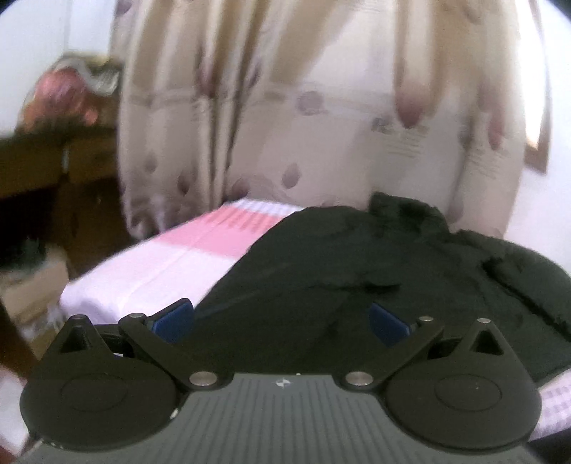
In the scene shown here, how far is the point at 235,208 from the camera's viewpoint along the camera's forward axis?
2.274 feet

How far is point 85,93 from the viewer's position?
57.6 centimetres

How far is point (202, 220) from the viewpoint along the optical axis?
22.52 inches

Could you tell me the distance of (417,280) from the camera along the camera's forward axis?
37.8 centimetres

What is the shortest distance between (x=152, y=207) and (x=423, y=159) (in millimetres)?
910

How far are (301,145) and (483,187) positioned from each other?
0.557 metres

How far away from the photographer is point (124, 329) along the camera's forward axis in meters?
0.079

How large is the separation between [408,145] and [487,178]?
0.863 feet

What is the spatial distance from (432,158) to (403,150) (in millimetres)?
93

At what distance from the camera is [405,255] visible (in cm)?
48.1

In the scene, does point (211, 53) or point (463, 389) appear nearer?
point (463, 389)

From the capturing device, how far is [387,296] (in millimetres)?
327

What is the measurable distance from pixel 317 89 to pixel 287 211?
36.2 cm

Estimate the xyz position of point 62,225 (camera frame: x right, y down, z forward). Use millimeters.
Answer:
(-697, -49, 627)

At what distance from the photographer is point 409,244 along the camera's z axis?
1.781 feet

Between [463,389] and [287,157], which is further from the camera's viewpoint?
[287,157]

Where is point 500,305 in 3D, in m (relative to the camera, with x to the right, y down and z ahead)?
(0.349, 0.104, 0.316)

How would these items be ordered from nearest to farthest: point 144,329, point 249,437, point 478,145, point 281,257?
point 249,437
point 144,329
point 281,257
point 478,145

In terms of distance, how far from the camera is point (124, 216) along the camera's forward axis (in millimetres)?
824

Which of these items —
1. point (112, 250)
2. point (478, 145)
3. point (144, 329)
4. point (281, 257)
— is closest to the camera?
point (144, 329)

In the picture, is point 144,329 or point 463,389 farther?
point 144,329

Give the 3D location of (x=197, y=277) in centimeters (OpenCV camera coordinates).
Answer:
(-12.0, 5.0, 35.6)

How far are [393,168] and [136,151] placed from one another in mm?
816
